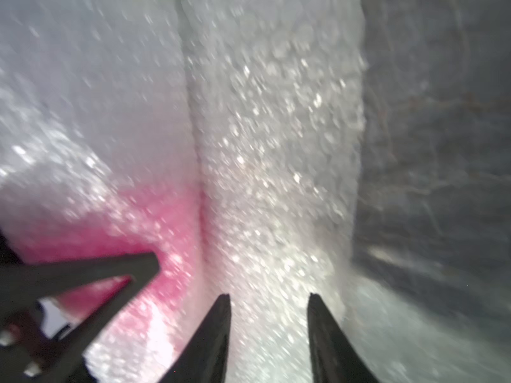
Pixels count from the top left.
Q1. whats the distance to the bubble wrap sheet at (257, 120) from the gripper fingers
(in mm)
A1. I estimate 88 mm.

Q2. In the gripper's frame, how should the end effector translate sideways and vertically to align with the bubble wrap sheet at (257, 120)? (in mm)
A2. You'd move 6 mm to the left and 65 mm up.

